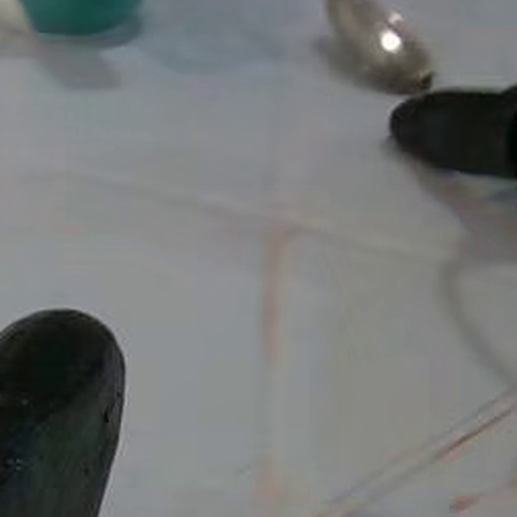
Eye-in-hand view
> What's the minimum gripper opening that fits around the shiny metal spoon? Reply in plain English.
That'd be about 2.8 centimeters.
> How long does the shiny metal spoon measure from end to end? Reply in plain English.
I'd guess 5.5 centimeters.
